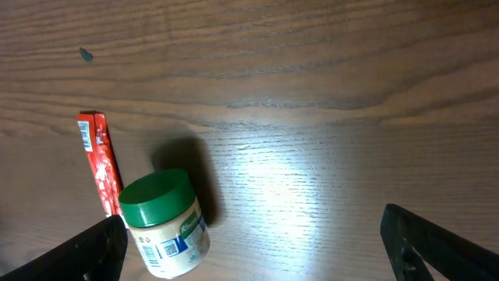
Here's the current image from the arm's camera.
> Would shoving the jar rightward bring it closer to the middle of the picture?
yes
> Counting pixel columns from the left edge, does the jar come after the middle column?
no
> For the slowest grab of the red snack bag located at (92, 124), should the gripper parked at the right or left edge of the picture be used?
right
